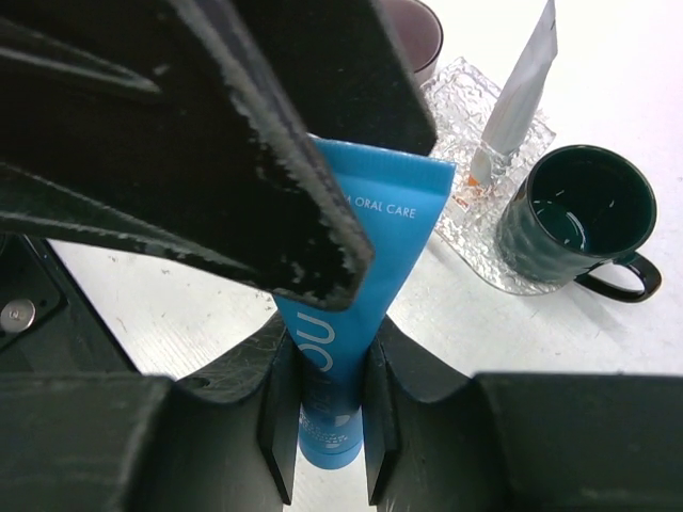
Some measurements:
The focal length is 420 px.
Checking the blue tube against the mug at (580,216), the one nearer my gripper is the blue tube.
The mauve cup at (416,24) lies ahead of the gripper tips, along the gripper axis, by twelve inches.
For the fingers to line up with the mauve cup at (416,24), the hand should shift three inches right.
